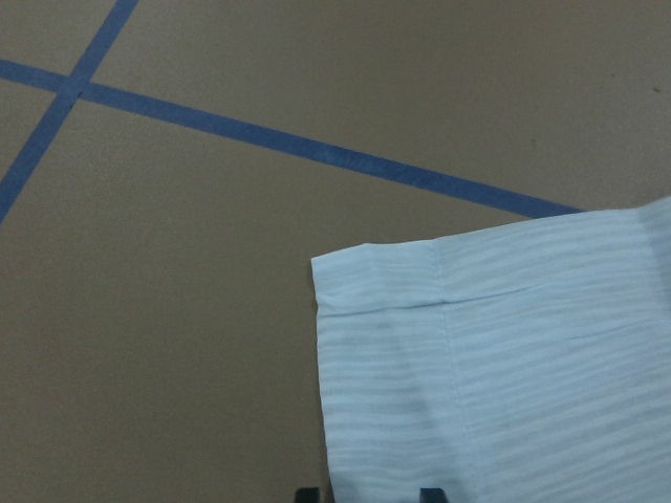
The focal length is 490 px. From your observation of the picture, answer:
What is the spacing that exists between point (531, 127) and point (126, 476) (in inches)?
8.36

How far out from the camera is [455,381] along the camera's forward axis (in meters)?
0.173

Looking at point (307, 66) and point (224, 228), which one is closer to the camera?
point (224, 228)

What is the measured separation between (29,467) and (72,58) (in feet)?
0.578

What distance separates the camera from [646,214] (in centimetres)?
20.2

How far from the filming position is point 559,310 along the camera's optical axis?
0.185 m

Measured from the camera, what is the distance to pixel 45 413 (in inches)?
6.59

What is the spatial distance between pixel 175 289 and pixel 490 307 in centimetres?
11.9

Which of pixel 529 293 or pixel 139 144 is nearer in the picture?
pixel 529 293

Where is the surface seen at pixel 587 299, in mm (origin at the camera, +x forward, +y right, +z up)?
(187, 97, -17)

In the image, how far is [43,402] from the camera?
0.553 feet

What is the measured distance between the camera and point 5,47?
0.227m

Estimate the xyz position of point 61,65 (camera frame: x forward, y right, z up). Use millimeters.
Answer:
(224, -127, 87)

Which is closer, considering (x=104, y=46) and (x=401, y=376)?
(x=401, y=376)

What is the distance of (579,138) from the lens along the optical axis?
218mm

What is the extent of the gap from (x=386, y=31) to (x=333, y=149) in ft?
0.240

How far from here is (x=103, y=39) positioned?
0.231 metres

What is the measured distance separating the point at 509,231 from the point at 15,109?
21.9cm

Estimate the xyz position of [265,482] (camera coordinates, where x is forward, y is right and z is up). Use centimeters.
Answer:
(16.1, -2.3, -7.6)

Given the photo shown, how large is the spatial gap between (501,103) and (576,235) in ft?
0.230

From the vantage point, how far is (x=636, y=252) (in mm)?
196
